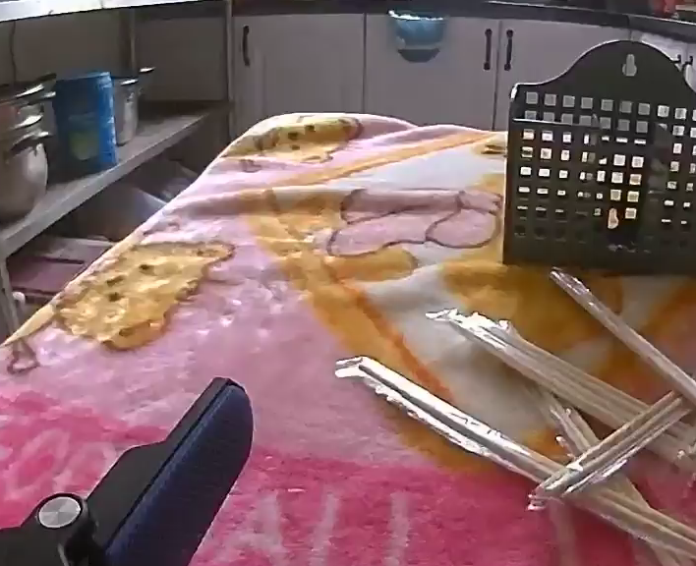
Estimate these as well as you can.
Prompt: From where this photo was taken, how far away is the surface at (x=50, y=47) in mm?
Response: Roughly 1428 mm

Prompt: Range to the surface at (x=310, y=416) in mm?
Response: Roughly 287 mm

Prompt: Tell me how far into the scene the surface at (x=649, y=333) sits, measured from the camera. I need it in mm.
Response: Roughly 330 mm

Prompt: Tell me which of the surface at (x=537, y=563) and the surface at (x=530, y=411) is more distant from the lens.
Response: The surface at (x=530, y=411)

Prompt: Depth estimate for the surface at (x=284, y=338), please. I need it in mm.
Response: Roughly 350 mm

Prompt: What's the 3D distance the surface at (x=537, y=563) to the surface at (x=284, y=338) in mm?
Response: Roughly 195 mm

